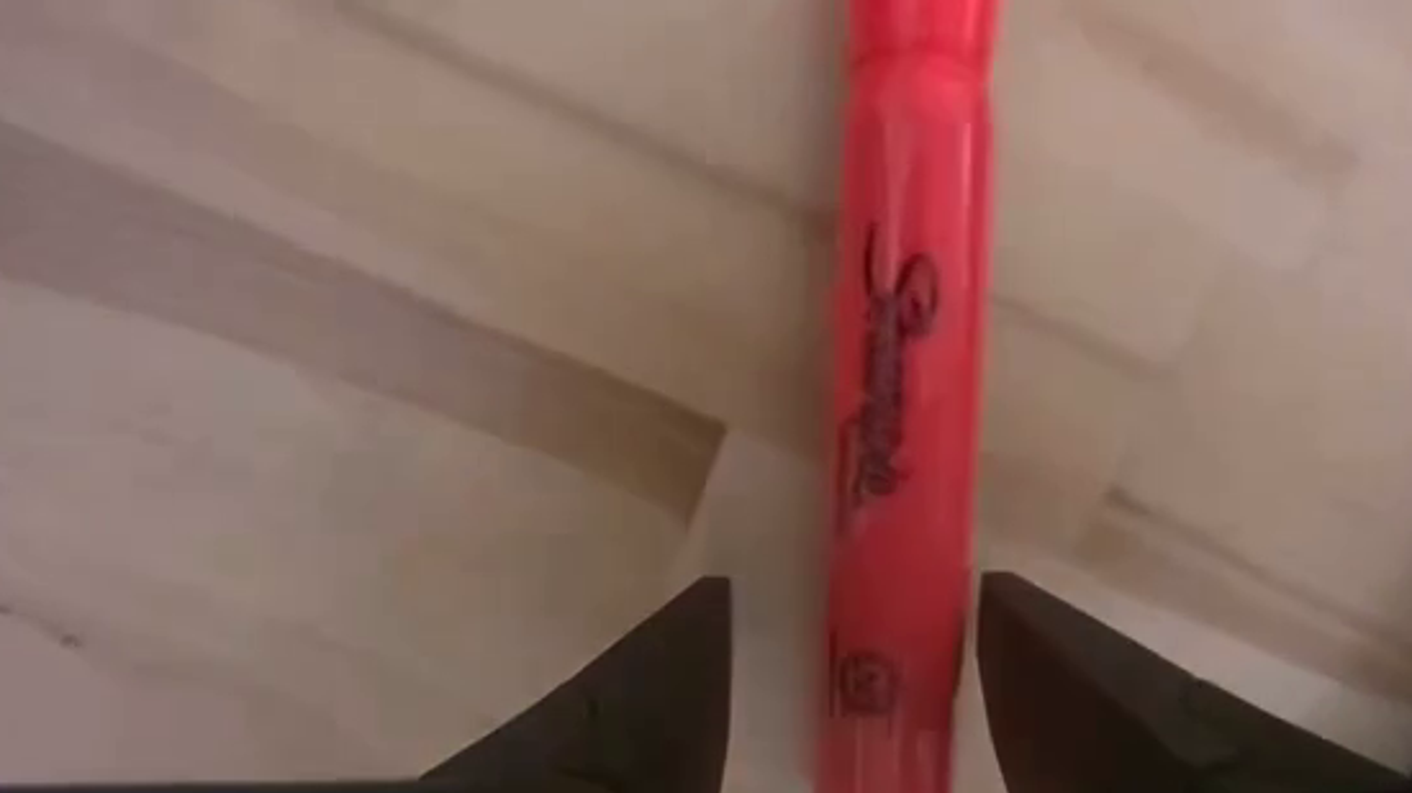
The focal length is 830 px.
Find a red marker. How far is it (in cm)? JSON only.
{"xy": [917, 124], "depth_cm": 8.9}
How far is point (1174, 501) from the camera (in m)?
0.12
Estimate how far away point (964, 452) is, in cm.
9.8
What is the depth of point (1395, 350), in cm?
11.4
